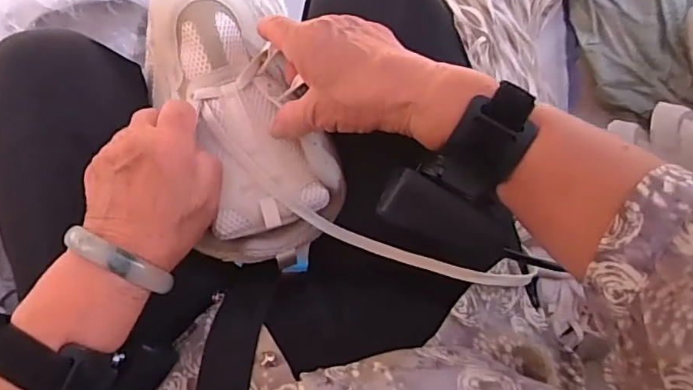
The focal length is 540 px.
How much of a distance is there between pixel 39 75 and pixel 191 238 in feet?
0.519

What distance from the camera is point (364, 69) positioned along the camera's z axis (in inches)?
11.99

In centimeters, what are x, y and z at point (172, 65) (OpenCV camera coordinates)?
(-12.8, -9.5, 38.6)

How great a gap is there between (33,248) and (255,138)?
0.558 feet

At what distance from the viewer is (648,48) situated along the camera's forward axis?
37.20 inches

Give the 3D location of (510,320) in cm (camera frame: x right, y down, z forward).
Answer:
(11.1, 8.5, 38.7)

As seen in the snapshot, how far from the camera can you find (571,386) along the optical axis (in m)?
0.382

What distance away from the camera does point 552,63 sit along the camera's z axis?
3.027ft

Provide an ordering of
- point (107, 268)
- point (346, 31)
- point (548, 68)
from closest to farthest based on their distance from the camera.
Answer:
point (107, 268), point (346, 31), point (548, 68)

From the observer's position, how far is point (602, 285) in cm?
28.1

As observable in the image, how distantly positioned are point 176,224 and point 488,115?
7.07 inches

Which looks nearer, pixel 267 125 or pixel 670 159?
pixel 267 125

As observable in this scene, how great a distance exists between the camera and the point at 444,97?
28.7 cm

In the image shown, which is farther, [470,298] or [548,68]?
[548,68]

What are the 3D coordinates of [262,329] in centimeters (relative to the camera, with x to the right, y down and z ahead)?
(-5.2, 8.2, 33.3)

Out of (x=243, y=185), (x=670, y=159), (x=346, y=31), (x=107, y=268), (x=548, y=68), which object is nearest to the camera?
(x=107, y=268)

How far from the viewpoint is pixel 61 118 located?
0.349 meters

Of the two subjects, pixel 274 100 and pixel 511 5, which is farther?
pixel 511 5

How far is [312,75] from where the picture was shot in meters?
0.318

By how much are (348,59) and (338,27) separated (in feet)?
0.088

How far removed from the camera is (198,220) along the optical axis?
316mm

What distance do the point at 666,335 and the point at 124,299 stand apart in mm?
263

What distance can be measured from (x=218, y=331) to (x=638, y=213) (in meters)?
0.236
